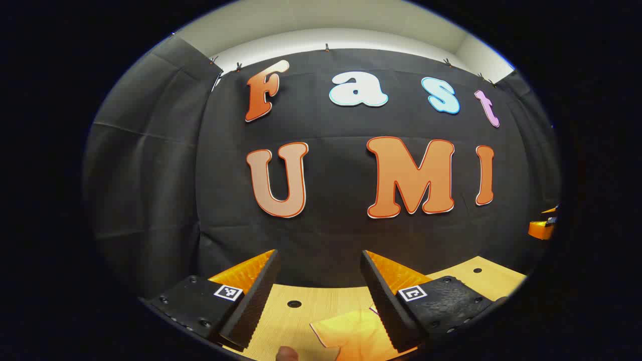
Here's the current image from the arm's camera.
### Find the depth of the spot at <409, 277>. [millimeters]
83 mm

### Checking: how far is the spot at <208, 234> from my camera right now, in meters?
0.557 m

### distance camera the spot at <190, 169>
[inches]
21.0 in

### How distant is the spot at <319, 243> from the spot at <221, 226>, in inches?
16.7 in

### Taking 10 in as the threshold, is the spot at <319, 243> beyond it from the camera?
yes

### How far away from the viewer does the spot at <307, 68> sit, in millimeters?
566 mm

